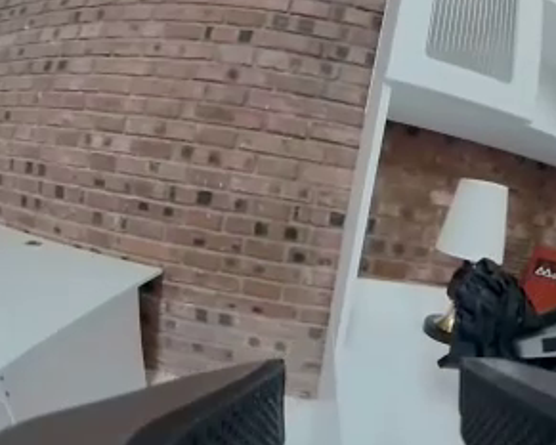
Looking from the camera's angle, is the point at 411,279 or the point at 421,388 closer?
the point at 421,388

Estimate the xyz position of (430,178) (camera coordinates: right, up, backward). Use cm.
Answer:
(42.4, 12.8, -72.9)

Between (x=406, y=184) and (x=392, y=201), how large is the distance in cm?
6.3

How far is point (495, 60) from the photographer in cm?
38.2

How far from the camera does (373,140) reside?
1.504ft

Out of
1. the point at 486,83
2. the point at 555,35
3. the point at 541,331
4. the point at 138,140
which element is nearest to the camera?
the point at 541,331

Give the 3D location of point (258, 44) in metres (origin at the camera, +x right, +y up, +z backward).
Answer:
(-0.077, 0.497, -0.764)

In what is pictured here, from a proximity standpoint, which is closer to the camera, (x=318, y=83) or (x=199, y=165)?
(x=318, y=83)

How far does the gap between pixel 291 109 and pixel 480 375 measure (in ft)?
2.604

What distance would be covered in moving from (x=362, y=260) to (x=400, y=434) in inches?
20.60

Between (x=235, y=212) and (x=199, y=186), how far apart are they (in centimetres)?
12.9

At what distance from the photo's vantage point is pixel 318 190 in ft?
2.605

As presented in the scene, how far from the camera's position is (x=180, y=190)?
0.860 m

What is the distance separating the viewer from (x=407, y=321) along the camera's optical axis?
2.153 feet

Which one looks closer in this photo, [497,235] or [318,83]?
[497,235]

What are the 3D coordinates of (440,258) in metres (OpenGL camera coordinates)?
(0.474, -0.113, -0.758)

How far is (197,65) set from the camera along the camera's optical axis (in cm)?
80.2

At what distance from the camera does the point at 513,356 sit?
0.253 m

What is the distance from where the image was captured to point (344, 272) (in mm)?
567

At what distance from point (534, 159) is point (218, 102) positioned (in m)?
0.932

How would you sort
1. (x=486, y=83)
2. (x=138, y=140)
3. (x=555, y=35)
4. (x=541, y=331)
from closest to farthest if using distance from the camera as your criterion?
(x=541, y=331), (x=486, y=83), (x=555, y=35), (x=138, y=140)

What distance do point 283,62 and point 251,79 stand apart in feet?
0.333

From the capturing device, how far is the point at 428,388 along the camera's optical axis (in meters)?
0.408
